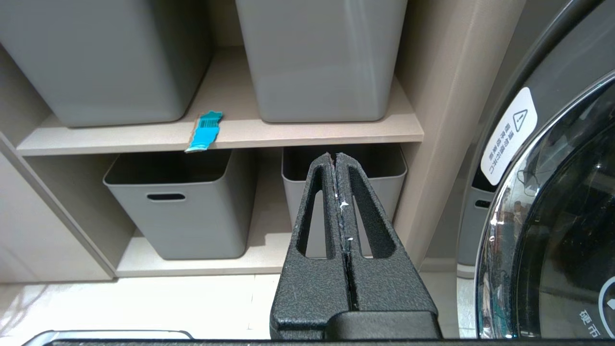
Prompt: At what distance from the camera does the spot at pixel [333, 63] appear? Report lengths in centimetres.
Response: 48.0 cm

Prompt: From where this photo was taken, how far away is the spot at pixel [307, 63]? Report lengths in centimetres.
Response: 48.2 cm

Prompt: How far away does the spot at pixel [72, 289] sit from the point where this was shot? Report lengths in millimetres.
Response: 819 mm

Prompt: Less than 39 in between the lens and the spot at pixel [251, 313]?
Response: yep

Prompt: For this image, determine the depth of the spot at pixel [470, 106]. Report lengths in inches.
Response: 17.1 in

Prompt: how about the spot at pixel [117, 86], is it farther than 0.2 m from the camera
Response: yep

